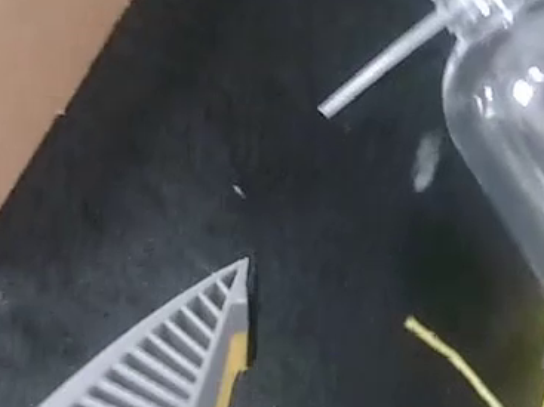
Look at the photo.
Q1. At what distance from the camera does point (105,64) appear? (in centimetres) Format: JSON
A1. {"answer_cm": 17.6}

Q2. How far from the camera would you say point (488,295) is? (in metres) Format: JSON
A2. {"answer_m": 0.156}

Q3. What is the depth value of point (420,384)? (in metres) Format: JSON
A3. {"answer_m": 0.160}

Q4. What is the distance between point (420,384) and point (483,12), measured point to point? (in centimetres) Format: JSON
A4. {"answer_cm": 8.7}

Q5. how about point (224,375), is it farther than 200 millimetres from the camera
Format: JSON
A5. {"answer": false}

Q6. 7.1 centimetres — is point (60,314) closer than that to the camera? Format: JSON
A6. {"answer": false}

